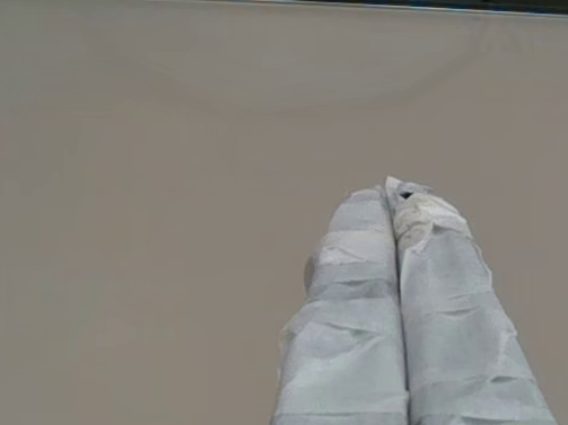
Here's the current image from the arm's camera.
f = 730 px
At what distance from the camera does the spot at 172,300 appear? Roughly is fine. It's 26 cm away.
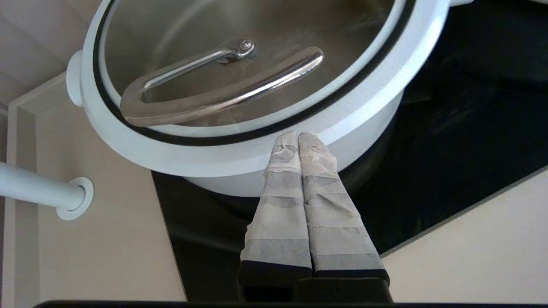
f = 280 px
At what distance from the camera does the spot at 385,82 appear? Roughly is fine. It's 18 cm away.
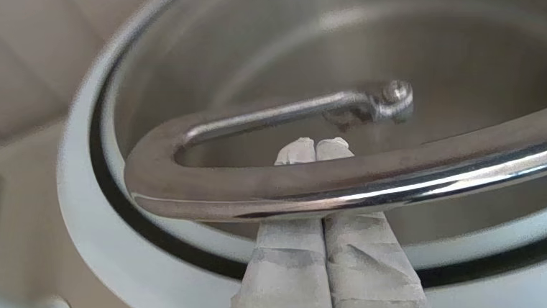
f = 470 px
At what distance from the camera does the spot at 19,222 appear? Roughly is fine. It's 45 cm away.
